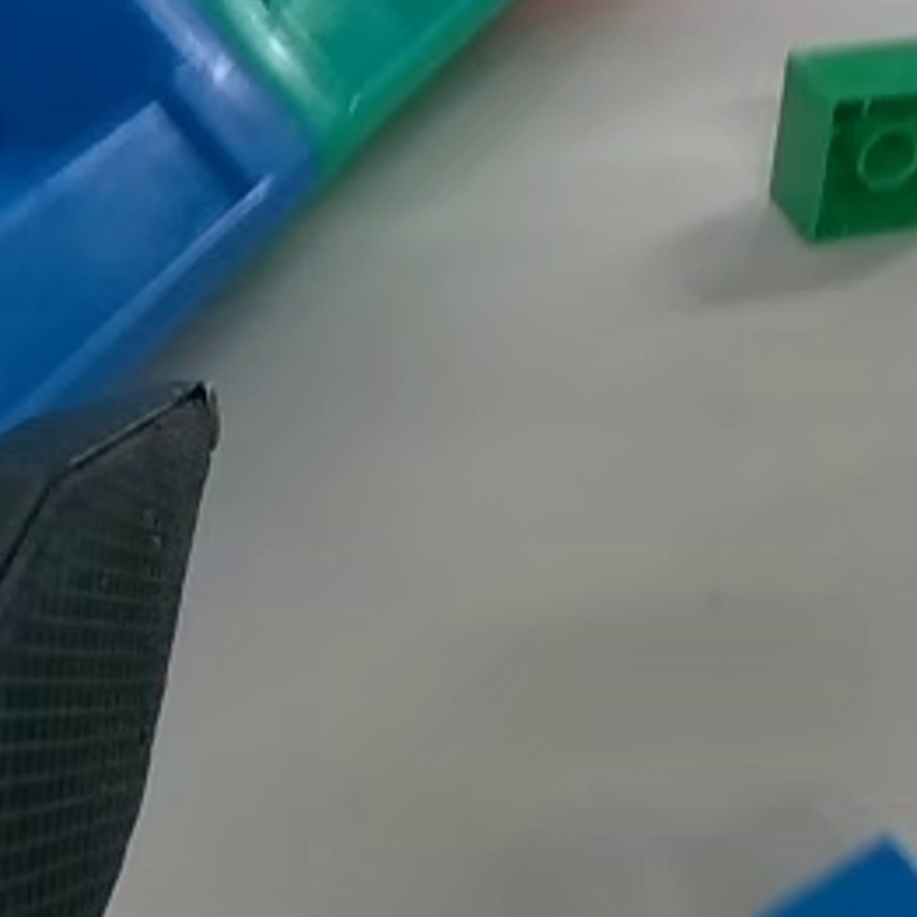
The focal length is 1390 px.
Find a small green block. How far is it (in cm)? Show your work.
Pixel: (880, 117)
Opposite edges: (878, 43), (878, 232)
Span in the image = 232 - 43 = 189 px
Physical span ≈ 3.5 cm
Depth = focal length × physical span / span in the image = 1390 × 3.5 / 189 = 25.7 cm
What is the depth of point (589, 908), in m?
0.157
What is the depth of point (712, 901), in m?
0.158
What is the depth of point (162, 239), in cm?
19.6
